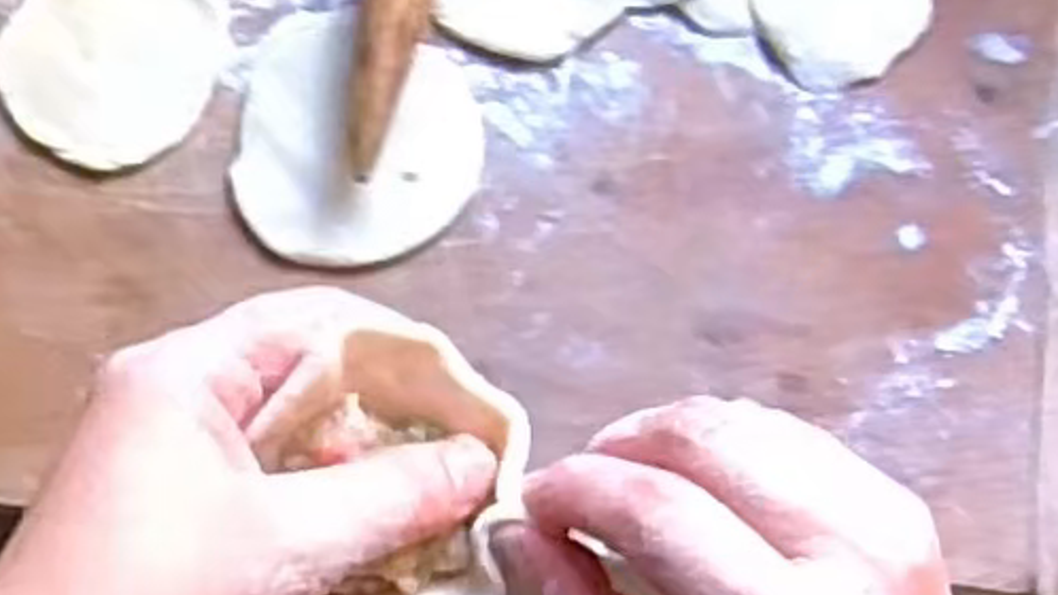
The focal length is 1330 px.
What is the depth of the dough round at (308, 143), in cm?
51.3
